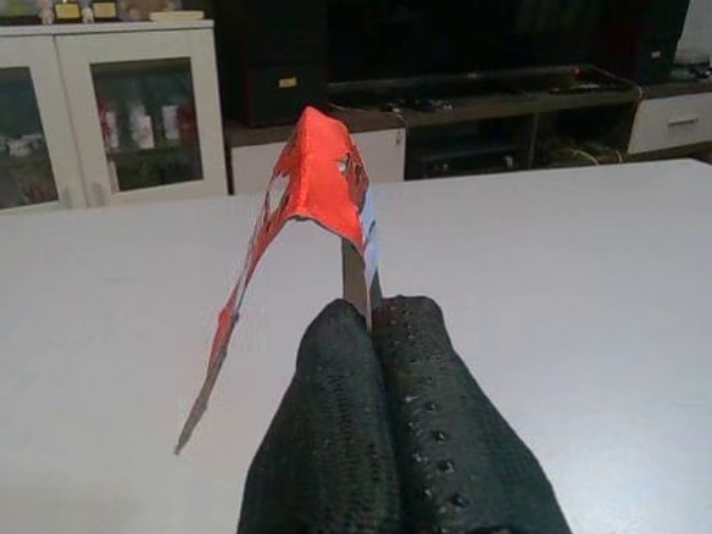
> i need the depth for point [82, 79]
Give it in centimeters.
114.9
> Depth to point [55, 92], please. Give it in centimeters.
113.4
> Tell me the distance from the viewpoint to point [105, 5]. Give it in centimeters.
129.4
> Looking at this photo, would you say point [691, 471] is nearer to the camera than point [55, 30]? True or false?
True.
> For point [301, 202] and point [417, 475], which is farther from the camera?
point [301, 202]
